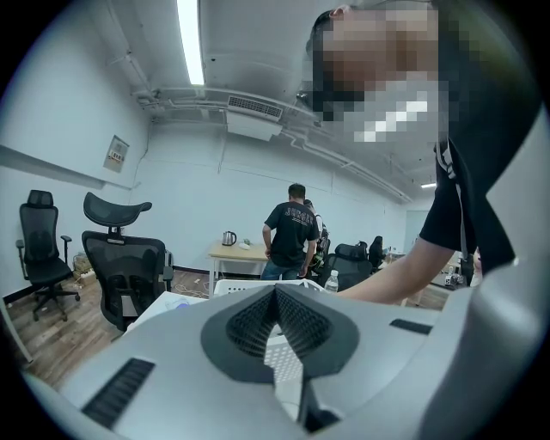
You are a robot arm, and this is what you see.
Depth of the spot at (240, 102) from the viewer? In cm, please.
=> about 158 cm
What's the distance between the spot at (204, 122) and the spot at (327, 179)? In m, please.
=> about 3.13 m
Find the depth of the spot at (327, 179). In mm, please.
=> about 3084 mm
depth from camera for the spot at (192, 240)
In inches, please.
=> about 89 in
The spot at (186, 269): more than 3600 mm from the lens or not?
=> no
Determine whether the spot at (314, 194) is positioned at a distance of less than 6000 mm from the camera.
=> yes
